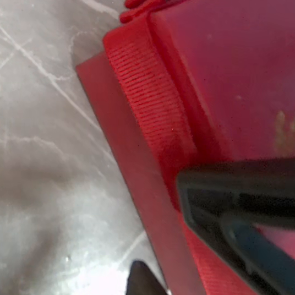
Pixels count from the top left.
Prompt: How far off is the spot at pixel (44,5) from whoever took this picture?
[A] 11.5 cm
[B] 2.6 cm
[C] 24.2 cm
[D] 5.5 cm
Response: [A] 11.5 cm

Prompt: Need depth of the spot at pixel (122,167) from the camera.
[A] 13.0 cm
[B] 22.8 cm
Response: [A] 13.0 cm

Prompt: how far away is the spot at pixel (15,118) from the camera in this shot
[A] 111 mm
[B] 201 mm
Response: [A] 111 mm

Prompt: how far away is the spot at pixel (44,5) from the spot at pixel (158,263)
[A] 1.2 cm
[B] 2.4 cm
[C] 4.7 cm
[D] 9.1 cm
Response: [D] 9.1 cm

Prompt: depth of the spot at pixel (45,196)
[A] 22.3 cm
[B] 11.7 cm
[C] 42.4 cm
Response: [B] 11.7 cm

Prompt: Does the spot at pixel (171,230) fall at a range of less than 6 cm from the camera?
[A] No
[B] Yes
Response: [A] No

